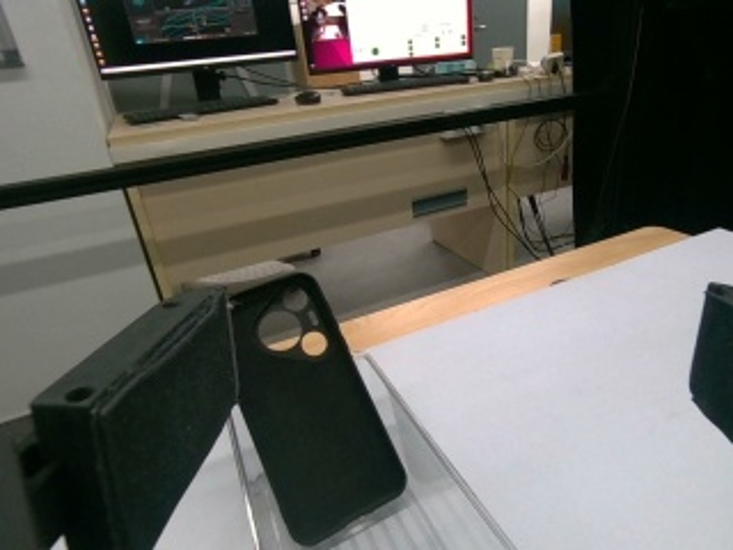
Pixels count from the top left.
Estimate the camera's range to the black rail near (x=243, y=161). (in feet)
~3.5 ft
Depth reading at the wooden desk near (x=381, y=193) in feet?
~5.1 ft
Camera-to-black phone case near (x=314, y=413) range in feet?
~1.1 ft
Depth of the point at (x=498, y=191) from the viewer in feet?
~5.6 ft
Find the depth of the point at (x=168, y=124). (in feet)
~4.4 ft
